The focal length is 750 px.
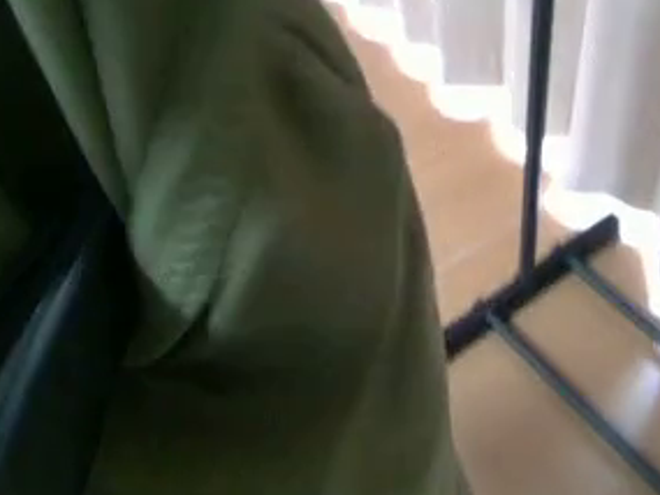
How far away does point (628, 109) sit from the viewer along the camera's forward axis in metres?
0.945

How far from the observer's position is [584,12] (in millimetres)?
900

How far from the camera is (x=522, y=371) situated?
1088mm

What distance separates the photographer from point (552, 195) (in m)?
1.184

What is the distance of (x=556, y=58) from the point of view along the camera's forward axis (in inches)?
38.76

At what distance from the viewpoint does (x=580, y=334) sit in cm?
109.0

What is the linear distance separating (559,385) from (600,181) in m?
0.300

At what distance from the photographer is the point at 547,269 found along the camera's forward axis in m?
1.150

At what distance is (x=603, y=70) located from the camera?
93.7cm

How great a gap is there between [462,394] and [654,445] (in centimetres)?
26.4

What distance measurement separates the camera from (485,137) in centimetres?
127.9

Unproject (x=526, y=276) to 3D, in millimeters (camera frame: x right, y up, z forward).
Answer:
(301, -44, 1146)

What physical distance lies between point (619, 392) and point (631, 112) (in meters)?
0.382

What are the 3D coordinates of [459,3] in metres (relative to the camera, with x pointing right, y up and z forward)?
(0.189, 0.357, 1.086)

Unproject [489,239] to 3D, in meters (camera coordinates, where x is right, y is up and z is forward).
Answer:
(0.261, 0.013, 1.226)
